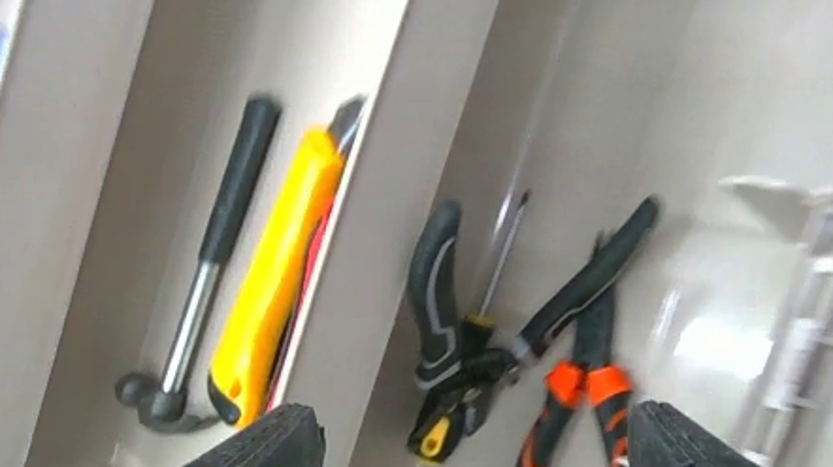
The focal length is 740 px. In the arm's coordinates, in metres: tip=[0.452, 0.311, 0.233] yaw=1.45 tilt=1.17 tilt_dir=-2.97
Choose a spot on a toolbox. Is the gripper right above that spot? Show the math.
Toolbox: at (585, 36)
Spot straight below the gripper: (772, 446)
Error right in the image ≈ -0.075 m
Error up in the image ≈ 0.220 m
Image right, in the arm's axes = (cos(yaw), sin(yaw)) = (cos(1.45), sin(1.45)) = (0.121, 0.993)
Image up, in the arm's axes = (-sin(yaw), cos(yaw)) = (-0.993, 0.121)
Move = error right × image right + error up × image up = -0.075 × (0.121, 0.993) + 0.220 × (-0.993, 0.121) = (-0.228, -0.048) m
New position = tip + move = (0.452, 0.311) + (-0.228, -0.048) = (0.224, 0.263) m
Length of the move = √((-0.228)² + (-0.048)²) = 0.233 m
Lined up (within 0.02 m)? 0.233 ≥ 0.02, so no
